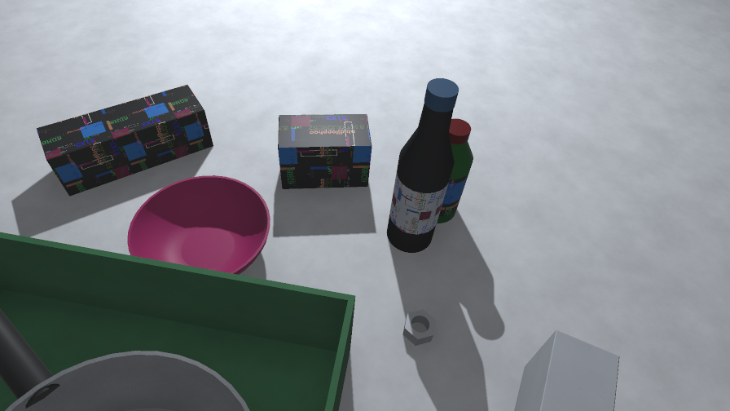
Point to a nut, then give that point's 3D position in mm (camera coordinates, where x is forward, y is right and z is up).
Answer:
(423, 320), at (529, 66, -129)

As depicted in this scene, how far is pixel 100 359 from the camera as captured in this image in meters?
0.32

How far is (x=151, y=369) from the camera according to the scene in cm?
34.7

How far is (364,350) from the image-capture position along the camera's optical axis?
0.51m

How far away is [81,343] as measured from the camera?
49.4 centimetres

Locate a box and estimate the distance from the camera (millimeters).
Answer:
(125, 139), 608 millimeters

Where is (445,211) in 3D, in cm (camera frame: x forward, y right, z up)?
(61.3, 10.5, -0.8)

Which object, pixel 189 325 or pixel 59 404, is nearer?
pixel 59 404

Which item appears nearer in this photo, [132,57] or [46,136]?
[46,136]

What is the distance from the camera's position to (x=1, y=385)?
46.2 cm

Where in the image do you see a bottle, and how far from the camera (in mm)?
(424,171), 488 mm

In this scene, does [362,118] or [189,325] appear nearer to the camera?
[189,325]

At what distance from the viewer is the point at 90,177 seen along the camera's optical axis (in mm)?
618

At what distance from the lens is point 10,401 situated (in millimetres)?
453

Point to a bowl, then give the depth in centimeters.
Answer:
(202, 224), 60.0 centimeters

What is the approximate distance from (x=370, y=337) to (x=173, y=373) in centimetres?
22.8

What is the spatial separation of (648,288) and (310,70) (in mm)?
618

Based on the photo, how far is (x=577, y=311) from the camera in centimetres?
55.9

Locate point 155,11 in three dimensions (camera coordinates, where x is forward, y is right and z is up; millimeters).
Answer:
(928, -415, 382)

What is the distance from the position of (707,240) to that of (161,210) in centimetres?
72.3

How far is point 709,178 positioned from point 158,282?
2.572 feet
